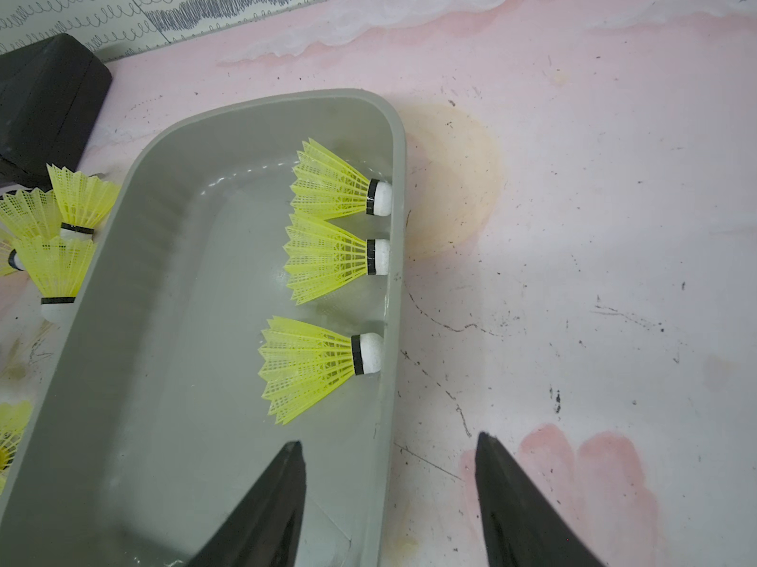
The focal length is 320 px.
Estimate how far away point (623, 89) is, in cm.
25.3
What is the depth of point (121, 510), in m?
0.244
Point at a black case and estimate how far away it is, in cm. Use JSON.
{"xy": [19, 105], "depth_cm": 37.8}
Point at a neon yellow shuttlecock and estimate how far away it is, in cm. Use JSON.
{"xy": [335, 192], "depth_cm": 24.2}
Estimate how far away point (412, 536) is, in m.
0.193
